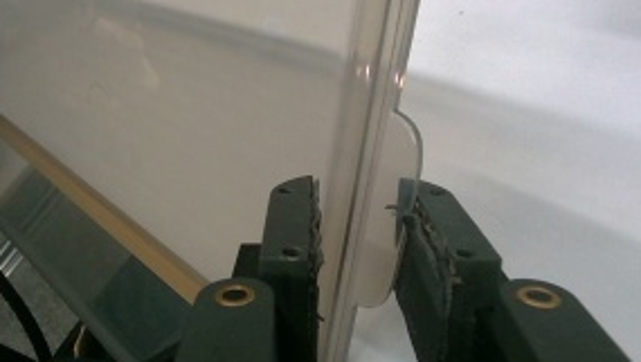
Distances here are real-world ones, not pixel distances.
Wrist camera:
Please compute the straight-line distance between the spot at (489, 338) and the spot at (626, 201). Use a full sentence.
From the spot at (489, 338) to the spot at (626, 201) it is 7.1 cm.
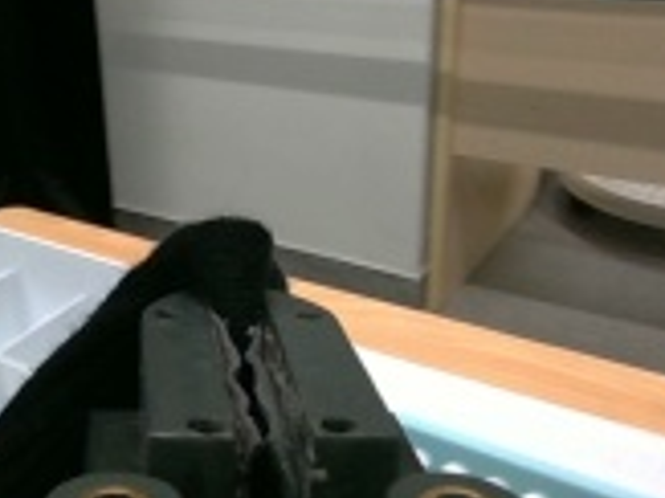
Please compute the straight-line distance between the spot at (340, 197) and the spot at (193, 87). Use a full sentence.
From the spot at (340, 197) to the spot at (193, 87) it is 36.9 cm.
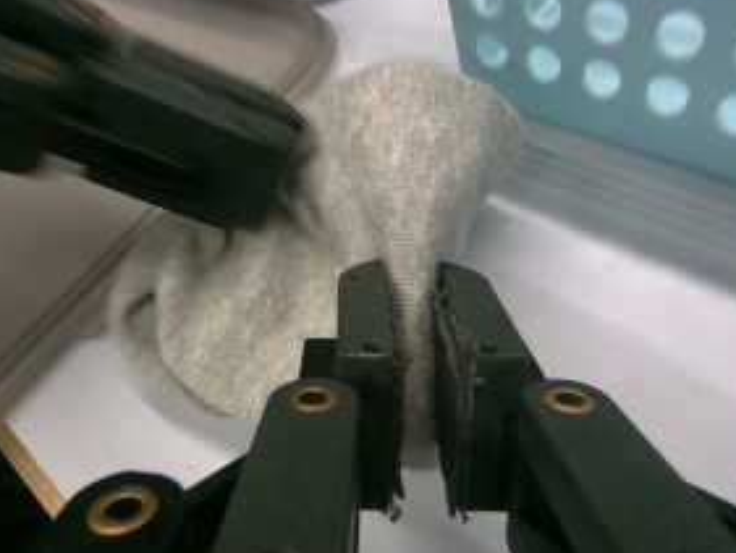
Please compute the straight-line distance between the sock near (331, 250) and the spot at (491, 166). Use a full sentence.
From the sock near (331, 250) to the spot at (491, 166) it is 3.2 cm.
